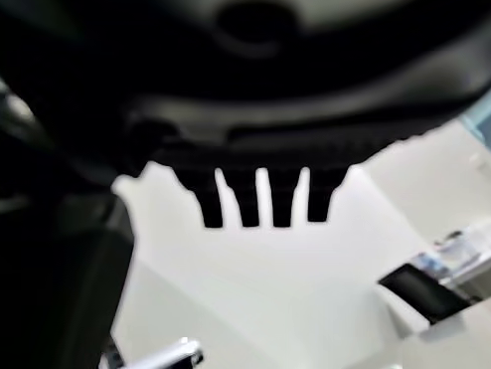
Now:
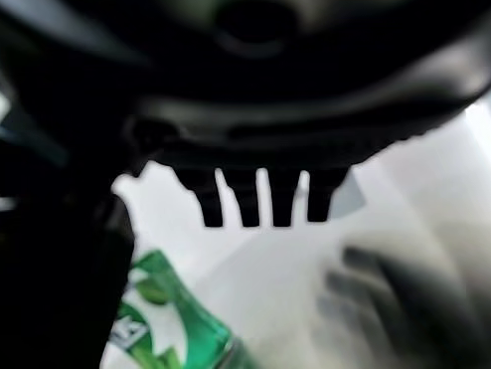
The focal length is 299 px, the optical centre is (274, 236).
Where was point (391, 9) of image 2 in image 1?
on the gripper
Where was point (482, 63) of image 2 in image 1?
on the gripper
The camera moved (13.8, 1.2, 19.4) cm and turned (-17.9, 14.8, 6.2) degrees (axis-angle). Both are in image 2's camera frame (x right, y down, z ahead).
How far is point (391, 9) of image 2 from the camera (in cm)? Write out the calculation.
In image 1: it moves with the camera, so can't triangulate
Estimated depth ≈ 4.2 cm
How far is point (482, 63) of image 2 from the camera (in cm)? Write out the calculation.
In image 1: it moves with the camera, so can't triangulate
Estimated depth ≈ 5.1 cm
